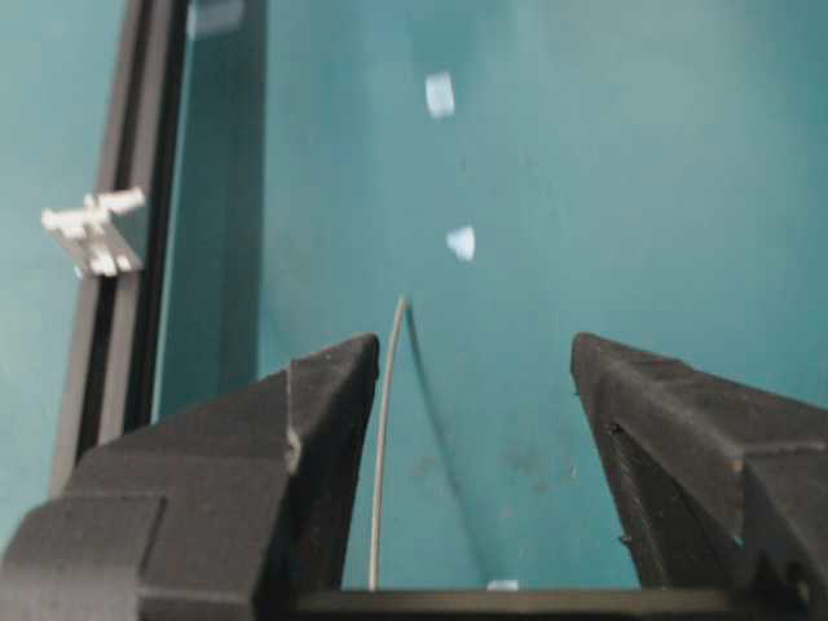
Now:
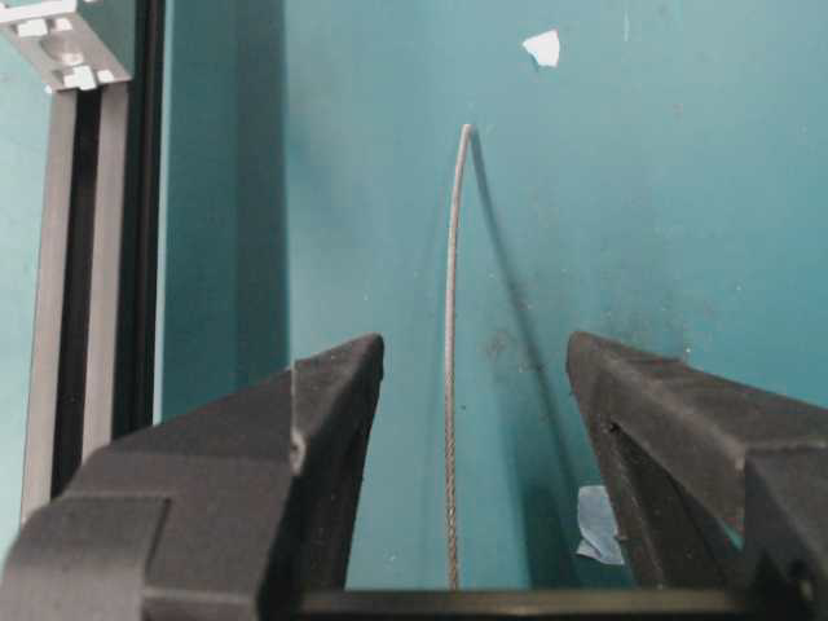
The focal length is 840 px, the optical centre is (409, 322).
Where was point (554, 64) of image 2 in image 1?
[470, 258]
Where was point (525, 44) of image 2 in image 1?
[448, 241]
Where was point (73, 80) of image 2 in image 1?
[99, 266]
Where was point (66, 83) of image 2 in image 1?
[93, 268]
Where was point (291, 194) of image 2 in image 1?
[263, 354]
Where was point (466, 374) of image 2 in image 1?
[399, 494]
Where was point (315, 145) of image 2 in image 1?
[283, 316]
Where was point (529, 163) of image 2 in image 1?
[450, 329]
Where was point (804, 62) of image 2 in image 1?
[658, 252]
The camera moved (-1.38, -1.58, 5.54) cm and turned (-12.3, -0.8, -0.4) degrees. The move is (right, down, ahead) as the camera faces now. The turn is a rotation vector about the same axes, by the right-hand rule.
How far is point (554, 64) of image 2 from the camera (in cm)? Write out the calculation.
Same point in image 1: (470, 258)
Lens distortion: small
With the camera's turn undone = (470, 258) rotated by (12.3, 0.8, 0.4) degrees = (486, 71)
Disparity in x = 486 − 554 = -68 px
Pixels from centre = 486 − 409 = 77 px
Depth = (focal length × move right − pixels from centre × move ahead) / disparity = (840 × (-1.38) − 77 × 5.54) / (-68) = (-1159.2 − 426.58) / (-68) = -1585.78 / (-68) = 23.3 cm
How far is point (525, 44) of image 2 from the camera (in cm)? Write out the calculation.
Same point in image 1: (448, 241)
Lens distortion: small
With the camera's turn undone = (448, 241) rotated by (12.3, 0.8, 0.4) degrees = (463, 52)
Disparity in x = 463 − 525 = -62 px
Pixels from centre = 463 − 409 = 54 px
Depth = (focal length × move right − pixels from centre × move ahead) / disparity = (840 × (-1.38) − 54 × 5.54) / (-62) = (-1159.2 − 299.16) / (-62) = -1458.36 / (-62) = 23.5 cm
